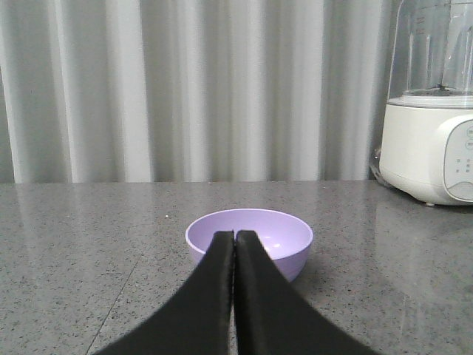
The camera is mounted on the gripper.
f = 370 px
Prompt: Is the lavender bowl seen at (286,237) to the gripper's left or to its right?
Response: Right.

Prompt: How far must I push the gripper forward so the fingertips line up with the lavender bowl seen at (286,237)? (Unit: centimeters)
Response: 26.3 cm.

